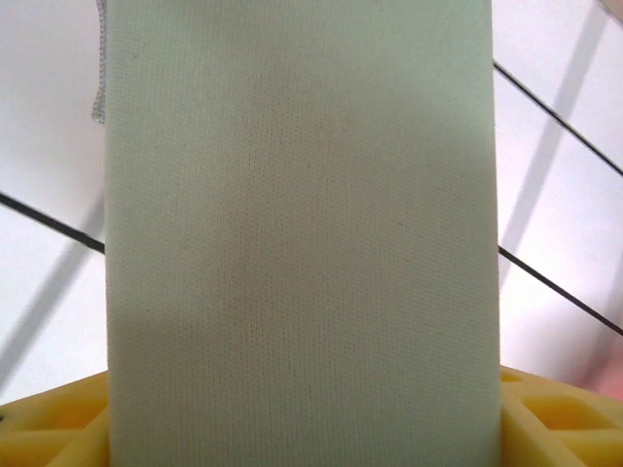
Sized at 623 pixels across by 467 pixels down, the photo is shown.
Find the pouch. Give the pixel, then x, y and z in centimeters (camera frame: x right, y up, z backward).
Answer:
(303,224), at (-0.1, 0.2, -6.5)

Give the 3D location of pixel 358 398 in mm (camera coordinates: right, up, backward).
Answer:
(8, -27, -65)

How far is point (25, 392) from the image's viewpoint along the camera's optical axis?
0.149 m

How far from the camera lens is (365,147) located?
0.066 meters

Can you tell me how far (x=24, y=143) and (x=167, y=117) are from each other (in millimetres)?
128

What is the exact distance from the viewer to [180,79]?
0.064 m

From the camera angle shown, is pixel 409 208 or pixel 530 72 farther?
pixel 530 72

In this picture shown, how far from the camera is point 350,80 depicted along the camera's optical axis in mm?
66

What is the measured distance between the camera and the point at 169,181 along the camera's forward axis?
2.51 inches

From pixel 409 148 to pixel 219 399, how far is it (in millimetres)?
53

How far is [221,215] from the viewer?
0.211 feet

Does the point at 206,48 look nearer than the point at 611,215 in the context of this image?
Yes

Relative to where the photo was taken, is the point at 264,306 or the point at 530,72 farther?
the point at 530,72

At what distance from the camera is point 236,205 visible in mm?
64

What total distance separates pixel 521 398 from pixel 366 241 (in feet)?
0.134

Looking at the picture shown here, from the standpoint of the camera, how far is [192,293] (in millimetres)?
64

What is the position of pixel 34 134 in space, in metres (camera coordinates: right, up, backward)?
(-0.111, 0.041, -0.154)

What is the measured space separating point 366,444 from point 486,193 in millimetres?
48
